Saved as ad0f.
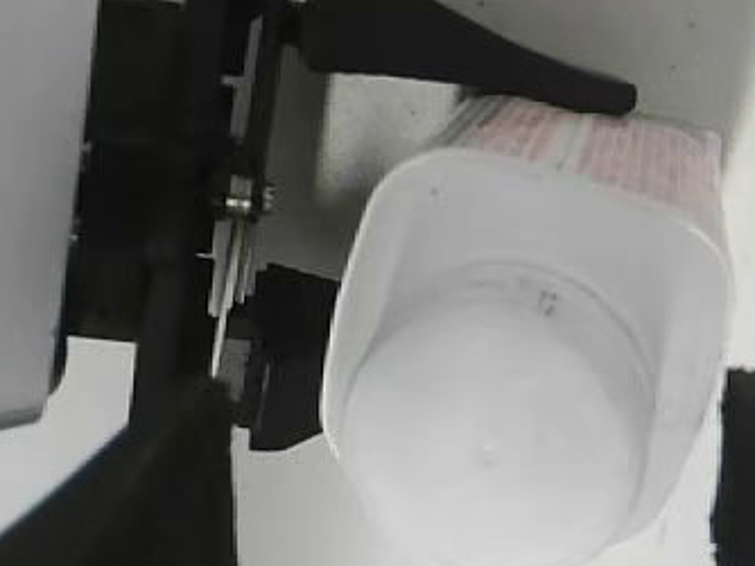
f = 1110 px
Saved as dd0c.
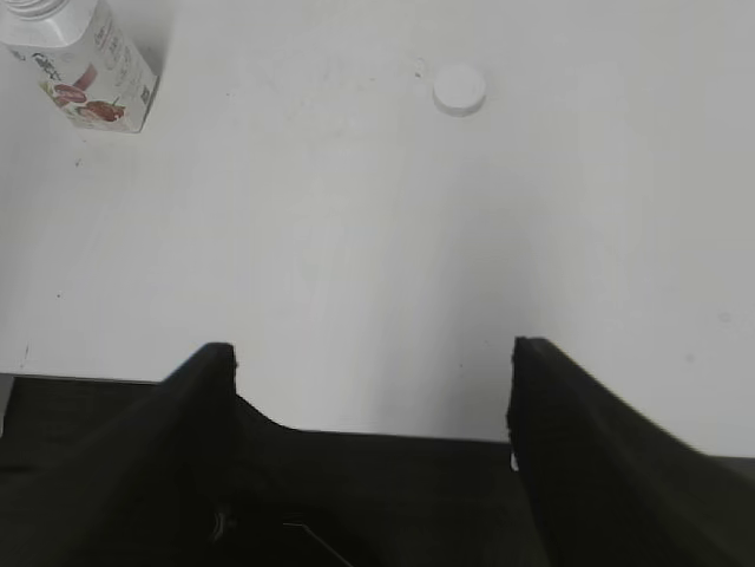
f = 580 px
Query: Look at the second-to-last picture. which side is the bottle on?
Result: Right
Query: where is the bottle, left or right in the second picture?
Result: Left
